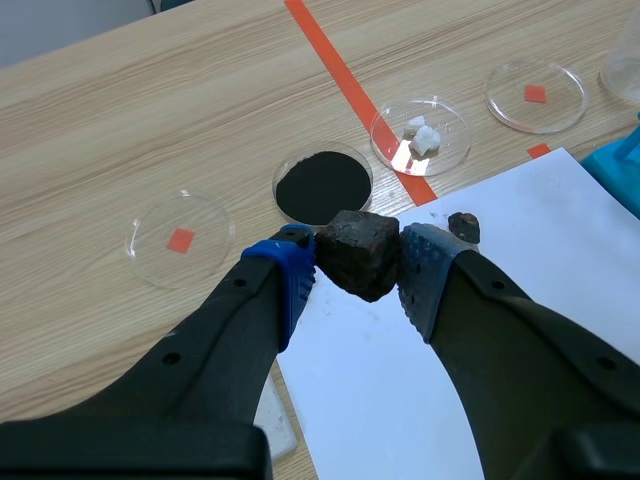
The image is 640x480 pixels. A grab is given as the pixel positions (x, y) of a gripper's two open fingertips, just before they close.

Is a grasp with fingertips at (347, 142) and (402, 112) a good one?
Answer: No

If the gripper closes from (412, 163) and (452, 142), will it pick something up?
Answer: No

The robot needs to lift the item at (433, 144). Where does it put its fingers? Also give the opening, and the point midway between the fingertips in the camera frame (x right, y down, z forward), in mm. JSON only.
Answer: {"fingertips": [[398, 151], [441, 127]], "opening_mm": 49, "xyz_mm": [89, -99, 360]}

